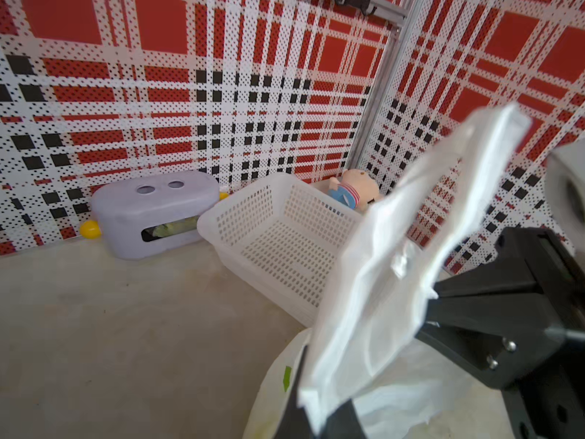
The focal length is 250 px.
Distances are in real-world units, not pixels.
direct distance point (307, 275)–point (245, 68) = 0.419m
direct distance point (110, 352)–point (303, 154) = 0.598m
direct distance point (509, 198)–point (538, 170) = 0.076m
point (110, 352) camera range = 0.382m
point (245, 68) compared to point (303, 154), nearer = point (245, 68)
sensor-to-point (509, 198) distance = 0.534m
